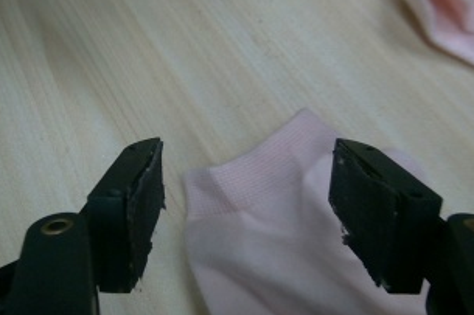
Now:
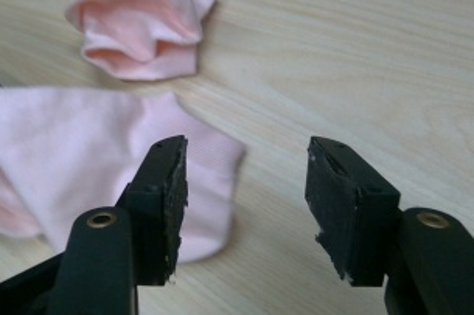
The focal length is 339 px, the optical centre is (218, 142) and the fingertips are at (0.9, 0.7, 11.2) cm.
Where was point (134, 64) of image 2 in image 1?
[452, 28]
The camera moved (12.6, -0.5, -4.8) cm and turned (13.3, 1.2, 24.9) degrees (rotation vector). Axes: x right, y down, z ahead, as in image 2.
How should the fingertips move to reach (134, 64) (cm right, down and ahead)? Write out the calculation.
Match in image 1: (452, 28)
Lens distortion: small
Corrected for the turn = (452, 28) rotated by (-13.3, -1.2, -24.9) degrees = (377, 32)
Parallax in x = 377 - 134 = 243 px
Pixels from centre = 377 - 218 = 159 px
Depth = (focal length × move right - pixels from centre × move ahead) / parallax = (339 × 12.6 - 159 × (-4.8)) / 243 = (4271.4 - (-763.2)) / 243 = 5034.6 / 243 = 20.7 cm
Right of the camera = (x - centre x) × depth / focal length = (134 - 218) × 20.7 / 339 = -5.1 cm
Down from the camera = (y - centre y) × depth / focal length = (64 - 142) × 20.7 / 339 = -4.8 cm
From the fingertips = (right, down, depth) - fingertips = (-5.1, -4.8, 20.7) - (0.9, 0.7, 11.2) = (-6.0, -5.5, 9.5) cm
Is that point where the fingertips would close? no
